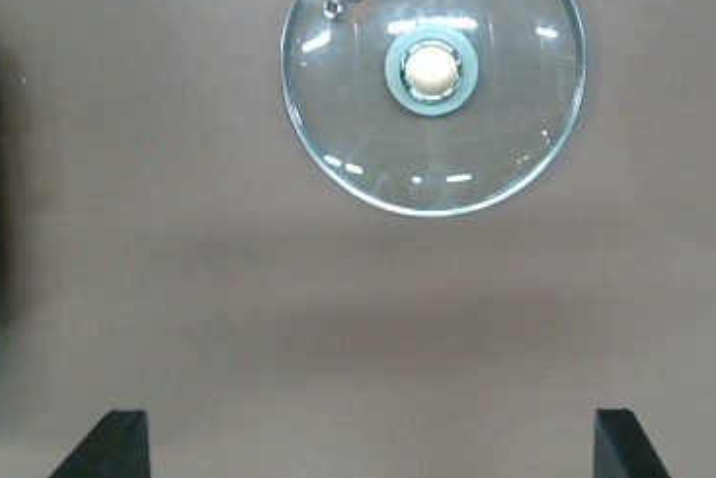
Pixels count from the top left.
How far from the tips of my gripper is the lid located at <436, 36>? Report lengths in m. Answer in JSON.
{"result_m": 0.422}
